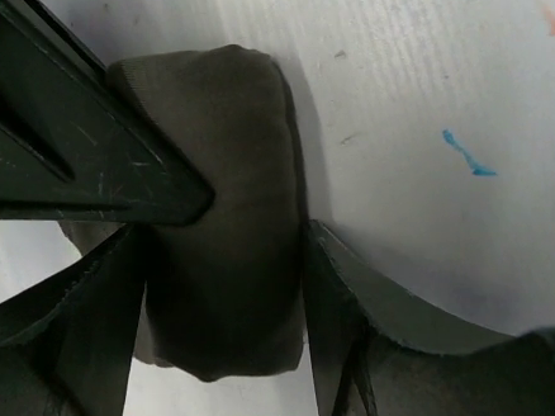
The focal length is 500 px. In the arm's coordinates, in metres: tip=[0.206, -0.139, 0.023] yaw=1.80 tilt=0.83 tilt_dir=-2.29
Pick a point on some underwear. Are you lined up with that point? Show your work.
Underwear: pixel (236, 142)
Going straight down, the gripper lands at: (228, 226)
Error right in the image ≈ 0.006 m
Error up in the image ≈ 0.027 m
Image right, in the arm's axes = (cos(yaw), sin(yaw)) = (cos(1.80), sin(1.80)) = (-0.227, 0.974)
Image up, in the arm's axes = (-sin(yaw), cos(yaw)) = (-0.974, -0.227)
Move = error right × image right + error up × image up = 0.006 × (-0.227, 0.974) + 0.027 × (-0.974, -0.227) = (-0.028, 0.000) m
Goal = tip + move = (0.206, -0.139) + (-0.028, 0.000) = (0.178, -0.139) m
Length of the move = √((-0.028)² + 0.000²) = 0.028 m
Lined up (within 0.02 m)? 0.028 ≥ 0.02, so no
